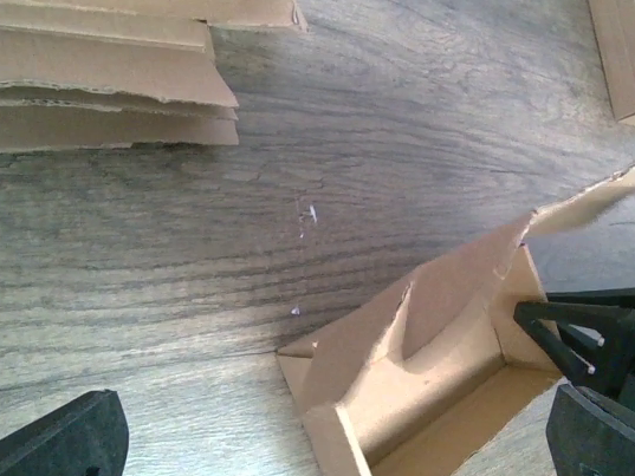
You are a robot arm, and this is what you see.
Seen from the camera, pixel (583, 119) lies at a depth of 50.3cm.
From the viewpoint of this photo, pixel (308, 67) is 32.3cm away.
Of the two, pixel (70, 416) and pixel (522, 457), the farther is pixel (522, 457).
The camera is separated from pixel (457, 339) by 33.1cm.
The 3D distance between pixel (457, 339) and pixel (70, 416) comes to 29.3cm.
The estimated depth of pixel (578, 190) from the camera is 46.8cm.
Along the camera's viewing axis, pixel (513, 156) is 42.2cm out.
